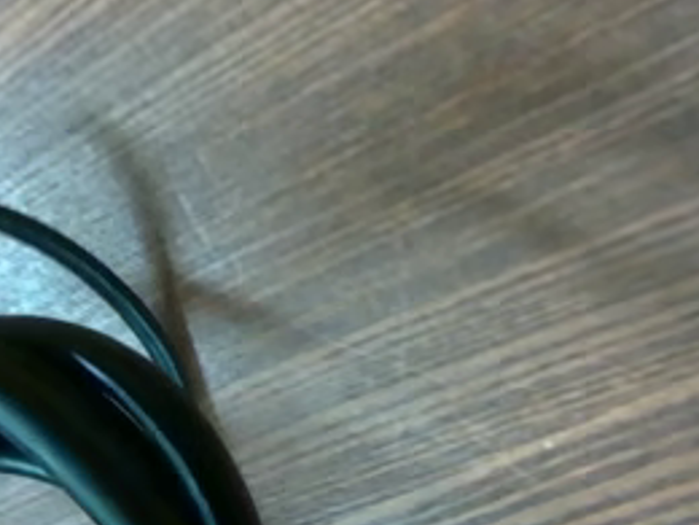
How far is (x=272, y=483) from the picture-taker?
18.4cm

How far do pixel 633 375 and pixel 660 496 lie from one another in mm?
23

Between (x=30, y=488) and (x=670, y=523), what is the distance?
0.138 m

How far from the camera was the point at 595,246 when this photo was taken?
16.1cm

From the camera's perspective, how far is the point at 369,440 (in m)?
0.177

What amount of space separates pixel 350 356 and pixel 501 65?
0.203ft

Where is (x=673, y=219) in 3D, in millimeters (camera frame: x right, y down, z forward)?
(54, -7, 157)

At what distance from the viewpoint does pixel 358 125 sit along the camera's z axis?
0.553ft

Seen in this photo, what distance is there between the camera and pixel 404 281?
171 millimetres

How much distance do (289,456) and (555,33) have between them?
3.81 inches

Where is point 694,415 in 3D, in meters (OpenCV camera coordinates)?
(0.060, 0.027, 0.161)

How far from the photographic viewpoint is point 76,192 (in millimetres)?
186

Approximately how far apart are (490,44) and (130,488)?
0.367 feet

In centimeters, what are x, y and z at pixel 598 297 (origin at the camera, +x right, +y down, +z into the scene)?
(4.3, 0.6, 16.2)

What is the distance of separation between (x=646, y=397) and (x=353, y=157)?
68mm

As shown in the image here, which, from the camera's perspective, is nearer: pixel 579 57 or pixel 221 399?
pixel 579 57

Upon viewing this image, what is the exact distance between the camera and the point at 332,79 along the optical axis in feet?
0.553

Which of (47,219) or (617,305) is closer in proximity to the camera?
(617,305)

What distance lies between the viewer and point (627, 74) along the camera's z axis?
156 mm

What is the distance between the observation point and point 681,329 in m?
0.159

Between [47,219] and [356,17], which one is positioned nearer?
[356,17]
